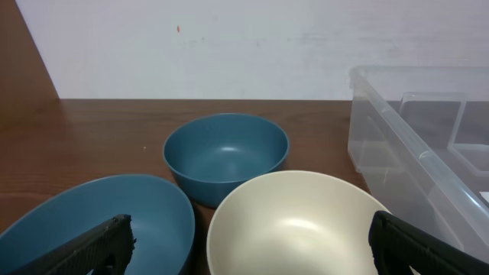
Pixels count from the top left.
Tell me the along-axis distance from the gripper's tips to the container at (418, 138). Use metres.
0.109 m
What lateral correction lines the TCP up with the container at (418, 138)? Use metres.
right 0.140 m
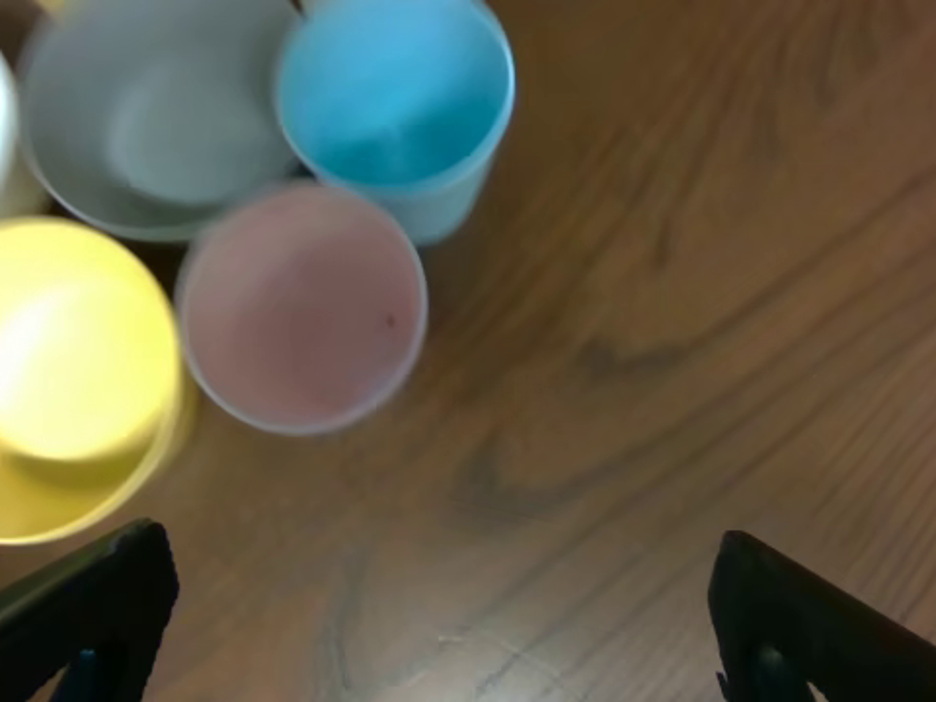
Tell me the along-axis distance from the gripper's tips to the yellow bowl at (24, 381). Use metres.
0.168 m
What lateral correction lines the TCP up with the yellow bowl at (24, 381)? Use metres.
left 0.178 m
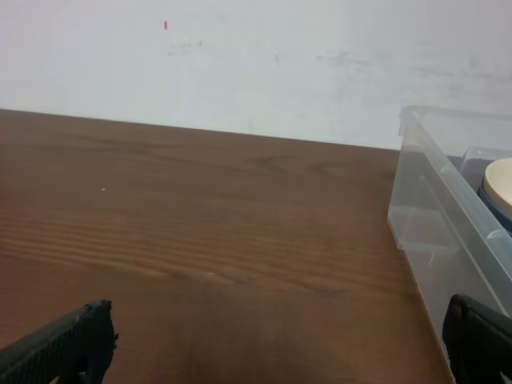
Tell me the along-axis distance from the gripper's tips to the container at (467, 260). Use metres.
0.123 m
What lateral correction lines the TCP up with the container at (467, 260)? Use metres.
right 0.136 m
